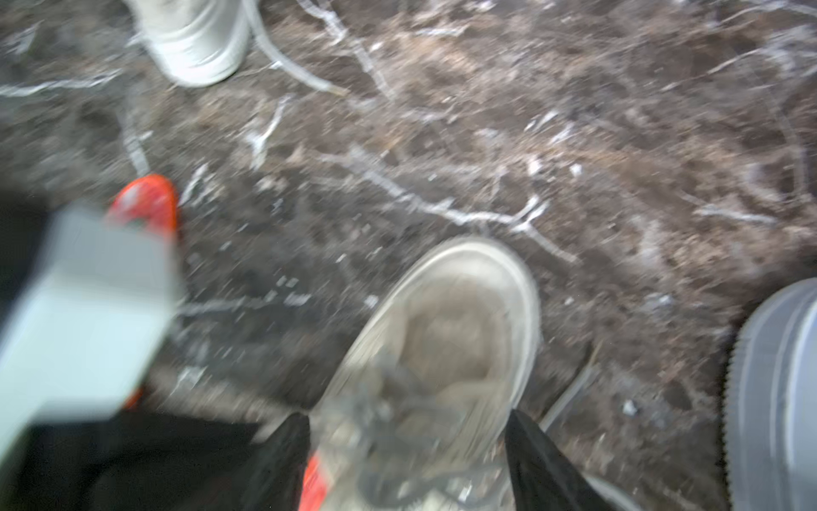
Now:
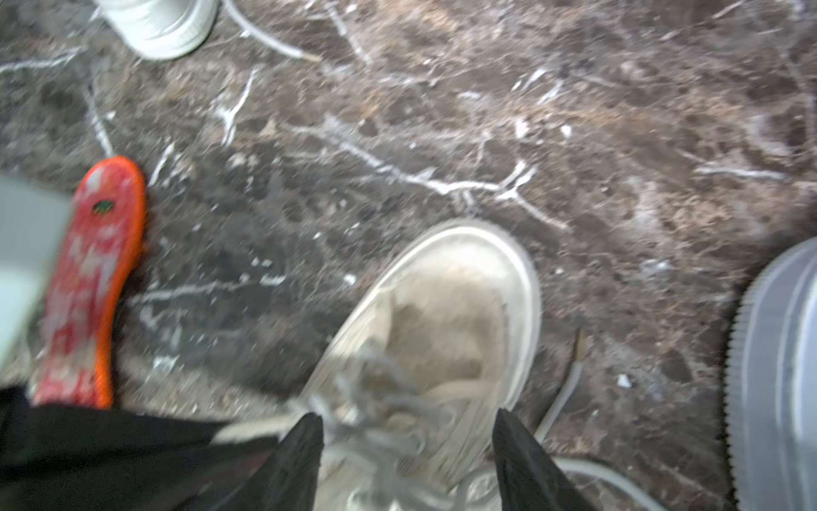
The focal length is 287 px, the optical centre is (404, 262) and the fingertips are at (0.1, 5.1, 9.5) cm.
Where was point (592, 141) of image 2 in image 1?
[600, 180]
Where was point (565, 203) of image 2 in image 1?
[575, 237]
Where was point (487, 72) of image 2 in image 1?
[502, 112]
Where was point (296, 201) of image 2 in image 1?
[321, 224]
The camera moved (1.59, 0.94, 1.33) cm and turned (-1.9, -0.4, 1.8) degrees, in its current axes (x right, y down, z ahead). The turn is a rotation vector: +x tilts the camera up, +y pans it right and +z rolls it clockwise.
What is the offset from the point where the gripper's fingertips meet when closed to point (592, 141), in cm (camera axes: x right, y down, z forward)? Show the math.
In image 1: (600, 180)
Lens distortion: small, but non-square pixels can throw off triangulation
Estimated depth ≈ 20.2 cm
Right of the camera ≈ 13.3 cm
Down from the camera ≈ -8.0 cm
Offset = (right, down, depth) − fingertips = (13.3, -8.0, 20.2) − (0.1, 5.1, 9.5) = (13.2, -13.1, 10.7) cm
Between the fingers? no
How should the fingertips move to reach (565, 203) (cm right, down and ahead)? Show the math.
In image 1: (575, 237)
Lens distortion: small, but non-square pixels can throw off triangulation
Estimated depth ≈ 19.5 cm
Right of the camera ≈ 11.0 cm
Down from the camera ≈ -3.8 cm
Offset = (right, down, depth) − fingertips = (11.0, -3.8, 19.5) − (0.1, 5.1, 9.5) = (10.9, -8.9, 10.0) cm
Between the fingers? no
